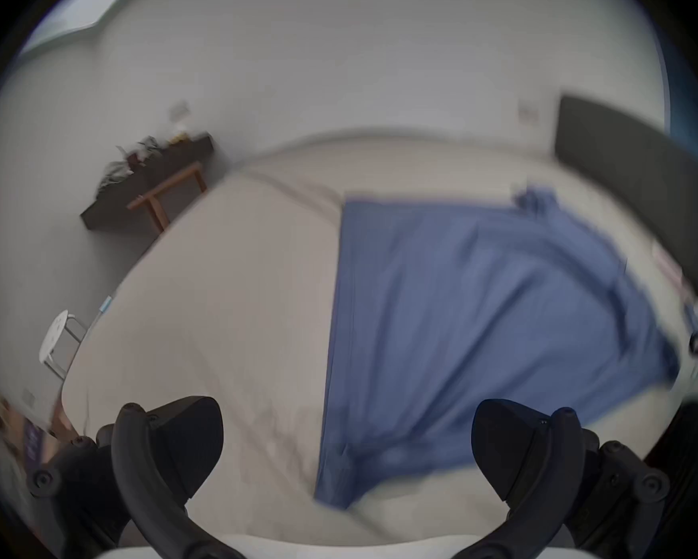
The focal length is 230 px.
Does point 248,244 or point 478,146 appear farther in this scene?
point 478,146

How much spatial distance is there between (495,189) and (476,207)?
0.607 feet

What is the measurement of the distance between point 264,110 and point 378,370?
1451 mm

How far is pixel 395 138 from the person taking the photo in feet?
3.57

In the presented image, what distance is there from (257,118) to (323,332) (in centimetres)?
140.0

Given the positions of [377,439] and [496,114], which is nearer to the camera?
[377,439]

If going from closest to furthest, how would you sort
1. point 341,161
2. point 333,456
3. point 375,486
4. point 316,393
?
point 375,486 < point 333,456 < point 316,393 < point 341,161

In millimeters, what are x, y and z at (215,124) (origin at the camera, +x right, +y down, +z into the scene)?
(-833, -991, 1058)

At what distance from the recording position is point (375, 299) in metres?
0.29

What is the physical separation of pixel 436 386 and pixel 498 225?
0.37m

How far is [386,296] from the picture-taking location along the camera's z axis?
0.29 meters

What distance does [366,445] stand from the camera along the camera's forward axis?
164 millimetres

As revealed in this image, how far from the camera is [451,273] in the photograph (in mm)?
307

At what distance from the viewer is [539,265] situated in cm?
30.8

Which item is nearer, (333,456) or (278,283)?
(333,456)

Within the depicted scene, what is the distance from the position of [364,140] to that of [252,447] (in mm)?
1302

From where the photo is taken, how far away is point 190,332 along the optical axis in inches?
10.86

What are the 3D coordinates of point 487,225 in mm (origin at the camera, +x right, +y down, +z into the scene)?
(280, -112, 400)

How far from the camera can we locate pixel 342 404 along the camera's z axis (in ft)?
0.65

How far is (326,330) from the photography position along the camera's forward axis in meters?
0.26

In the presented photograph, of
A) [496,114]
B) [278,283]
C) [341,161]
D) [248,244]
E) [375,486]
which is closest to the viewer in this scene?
[375,486]

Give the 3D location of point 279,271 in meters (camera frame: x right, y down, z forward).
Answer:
(-0.111, -0.014, 0.353)

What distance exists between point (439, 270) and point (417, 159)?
2.031 feet
